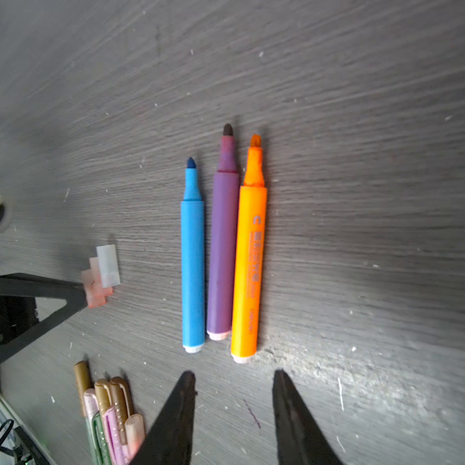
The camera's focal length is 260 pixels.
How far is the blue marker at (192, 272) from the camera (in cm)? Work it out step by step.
Physical size ~ 12.1 cm
Edge pixels: (191, 158), (194, 352)
Size in pixels = sqrt((194 - 191)**2 + (352 - 158)**2) = 194 px
Distance from the camera = focal length * physical size / size in pixels = 260 * 12.1 / 194 = 16.2 cm
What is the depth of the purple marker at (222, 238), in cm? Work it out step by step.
Physical size ~ 12.1 cm
Edge pixels: (217, 340), (229, 124)
Size in pixels = sqrt((229 - 217)**2 + (340 - 124)**2) = 216 px
Distance from the camera = focal length * physical size / size in pixels = 260 * 12.1 / 216 = 14.6 cm
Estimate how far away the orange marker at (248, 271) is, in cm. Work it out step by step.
Physical size ~ 12.0 cm
Edge pixels: (243, 362), (256, 134)
Size in pixels = sqrt((256 - 243)**2 + (362 - 134)**2) = 228 px
Distance from the camera = focal length * physical size / size in pixels = 260 * 12.0 / 228 = 13.7 cm
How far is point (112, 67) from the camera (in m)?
0.219
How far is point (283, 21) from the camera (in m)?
0.133
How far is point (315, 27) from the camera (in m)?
0.124
